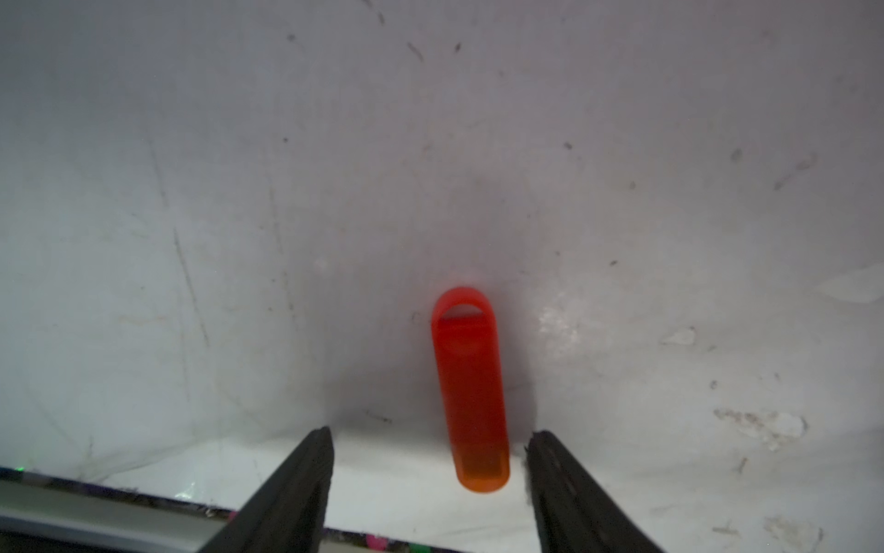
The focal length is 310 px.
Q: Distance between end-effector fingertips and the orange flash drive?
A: 2.3 cm
